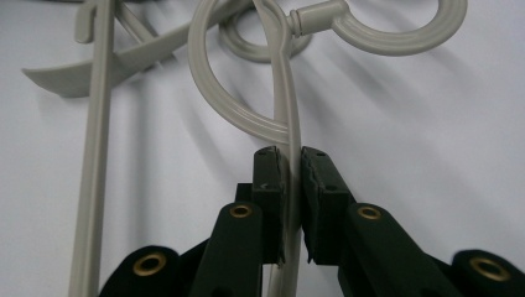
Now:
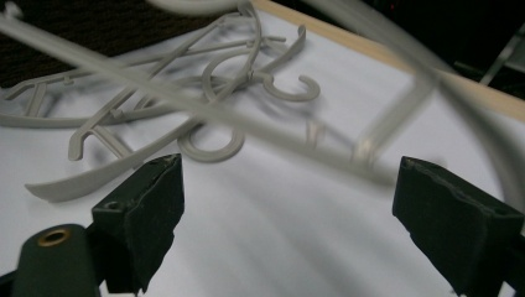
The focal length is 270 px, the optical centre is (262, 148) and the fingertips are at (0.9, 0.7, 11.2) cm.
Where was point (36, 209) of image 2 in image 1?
[46, 104]
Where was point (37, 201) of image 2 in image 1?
[46, 94]
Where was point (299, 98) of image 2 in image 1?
out of view
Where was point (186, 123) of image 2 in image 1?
[229, 2]
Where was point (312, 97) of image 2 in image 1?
out of view
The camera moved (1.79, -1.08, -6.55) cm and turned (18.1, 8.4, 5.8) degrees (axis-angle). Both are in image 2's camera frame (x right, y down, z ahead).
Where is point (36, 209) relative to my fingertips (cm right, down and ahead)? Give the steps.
Same point in image 1: (46, 104)
Lens distortion: small
Corrected for the turn = (46, 104) rotated by (-18.1, -8.4, -5.8) degrees = (-31, 218)
Disparity in x = -31 − 36 = -67 px
Pixels from centre = -31 − 262 = -293 px
Depth = (focal length × move right − pixels from centre × move ahead) / disparity = (270 × 1.79 − (-293) × (-6.55)) / (-67) = (483.3 − 1919.15) / (-67) = -1435.85 / (-67) = 21.4 cm
Right of the camera ≈ -18.1 cm
Down from the camera ≈ 4.9 cm
Offset = (right, down, depth) − fingertips = (-18.1, 4.9, 21.4) − (0.9, 0.7, 11.2) = (-19.0, 4.2, 10.2) cm
If I closed now, would that point be between the fingertips? no
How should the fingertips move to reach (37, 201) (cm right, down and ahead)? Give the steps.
Same point in image 1: (46, 94)
Lens distortion: small
Corrected for the turn = (46, 94) rotated by (-18.1, -8.4, -5.8) degrees = (-29, 206)
Disparity in x = -29 − 37 = -66 px
Pixels from centre = -29 − 262 = -291 px
Depth = (focal length × move right − pixels from centre × move ahead) / disparity = (270 × 1.79 − (-291) × (-6.55)) / (-66) = (483.3 − 1906.05) / (-66) = -1422.75 / (-66) = 21.6 cm
Right of the camera = (x − centre x) × depth / focal length = (37 − 262) × 21.6 / 270 = -18.0 cm
Down from the camera = (y − centre y) × depth / focal length = (201 − 148) × 21.6 / 270 = 4.2 cm
Offset = (right, down, depth) − fingertips = (-18.0, 4.2, 21.6) − (0.9, 0.7, 11.2) = (-18.9, 3.5, 10.4) cm
If I closed now, would that point be between the fingertips? no
